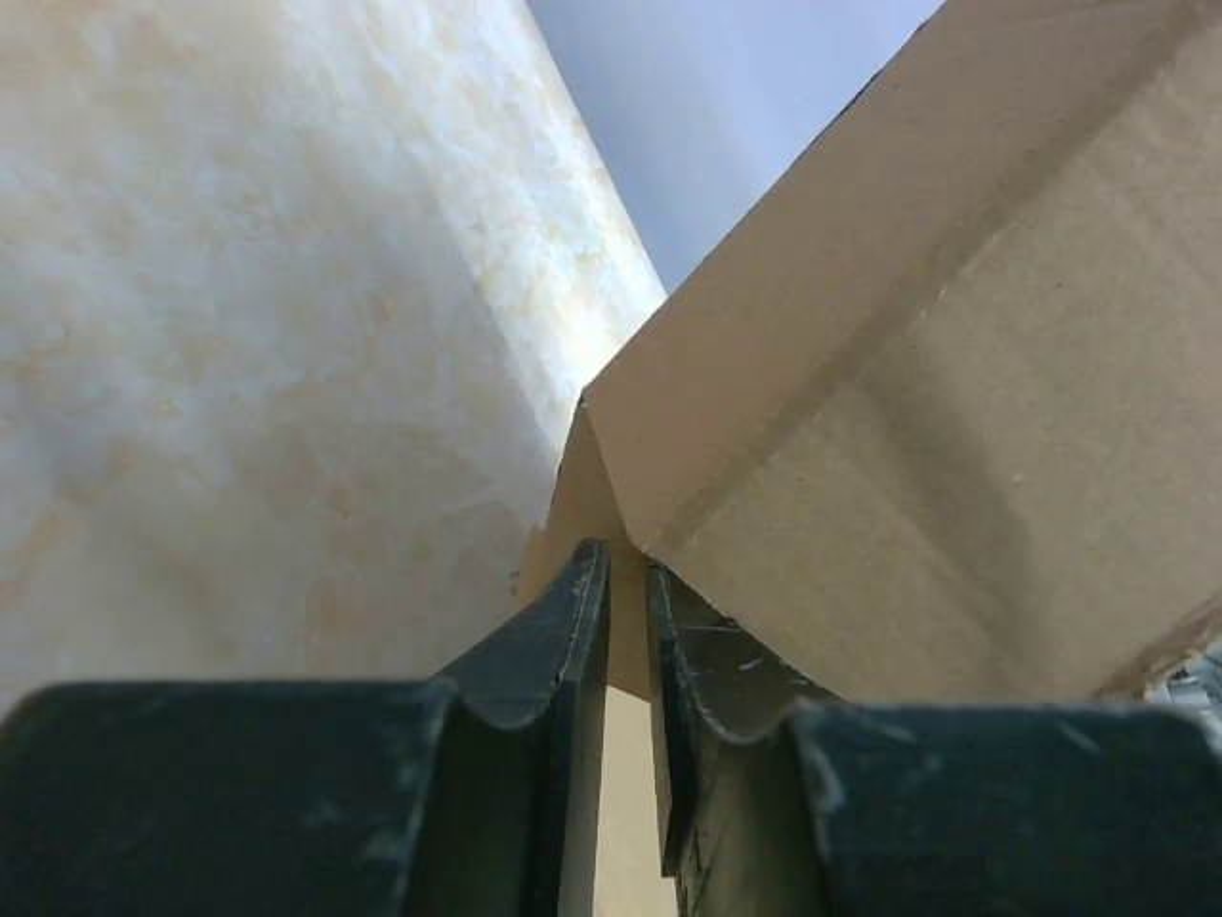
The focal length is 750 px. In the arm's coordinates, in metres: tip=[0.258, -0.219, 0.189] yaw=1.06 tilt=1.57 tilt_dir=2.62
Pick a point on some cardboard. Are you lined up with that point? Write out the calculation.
Cardboard: pixel (913, 428)
Where the gripper would land if it went straight down: (158, 729)
Gap right in the picture ~ -0.013 m (measured in the arm's xy plane; from this camera angle, the point appears right of the landing spot)
Gap up in the picture ~ -0.007 m (measured in the arm's xy plane; from this camera angle, the point appears above the landing spot)
Picture right, in the arm's axes = (cos(yaw), sin(yaw)) = (cos(1.06), sin(1.06)) = (0.489, 0.872)
Picture up, in the arm's axes = (-sin(yaw), cos(yaw)) = (-0.872, 0.489)
Move = gap right * picture right + gap up * picture up = -0.013 * (0.489, 0.872) + (-0.007) * (-0.872, 0.489) = (0.000, -0.015) m
New position = tip + move = (0.258, -0.219) + (0.000, -0.015) = (0.258, -0.234) m
Length of the move = sqrt(0.000**2 + (-0.015)**2) = 0.015 m
Lined up (within 0.02 m)? 0.015 < 0.02, so yes
